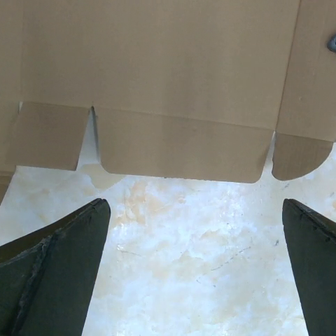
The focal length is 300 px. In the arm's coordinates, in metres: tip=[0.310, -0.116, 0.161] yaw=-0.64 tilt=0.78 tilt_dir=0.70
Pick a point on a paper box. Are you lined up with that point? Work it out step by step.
Paper box: pixel (173, 70)
Going straight down, the gripper lands at: (160, 170)
Offset right in the picture ≈ 0.012 m
Offset up in the picture ≈ 0.095 m
Picture right, in the arm's axes = (cos(yaw), sin(yaw)) = (cos(-0.64), sin(-0.64)) = (0.802, -0.597)
Picture up, in the arm's axes = (-sin(yaw), cos(yaw)) = (0.597, 0.802)
Move = offset right × picture right + offset up × picture up = 0.012 × (0.802, -0.597) + 0.095 × (0.597, 0.802) = (0.066, 0.069) m
Target = tip + move = (0.310, -0.116) + (0.066, 0.069) = (0.376, -0.047) m
Distance to move = √(0.066² + 0.069²) = 0.095 m
Lined up (within 0.02 m)? 0.095 ≥ 0.02, so no
